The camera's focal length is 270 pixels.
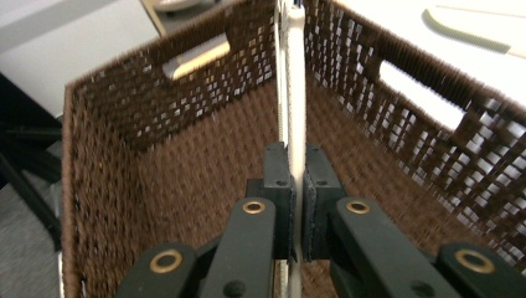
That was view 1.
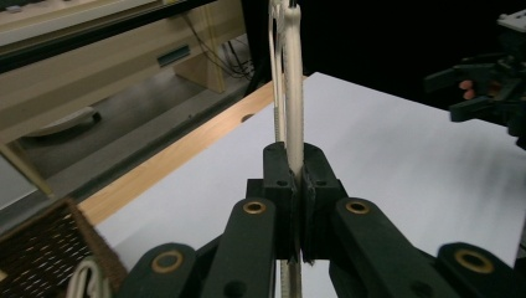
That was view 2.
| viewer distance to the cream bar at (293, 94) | 87 mm. |
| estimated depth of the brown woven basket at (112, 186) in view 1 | 235 mm. |
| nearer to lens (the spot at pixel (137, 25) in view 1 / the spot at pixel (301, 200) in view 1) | The spot at pixel (301, 200) in view 1. |
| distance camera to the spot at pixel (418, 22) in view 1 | 378 mm. |
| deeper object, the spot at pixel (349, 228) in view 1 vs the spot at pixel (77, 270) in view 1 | The spot at pixel (77, 270) in view 1. |
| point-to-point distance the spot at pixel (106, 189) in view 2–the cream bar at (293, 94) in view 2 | 544 mm. |
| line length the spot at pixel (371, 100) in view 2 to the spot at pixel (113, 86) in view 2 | 1287 mm. |
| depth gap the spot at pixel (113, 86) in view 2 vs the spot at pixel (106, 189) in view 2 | 857 mm. |
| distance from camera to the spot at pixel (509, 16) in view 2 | 334 mm. |
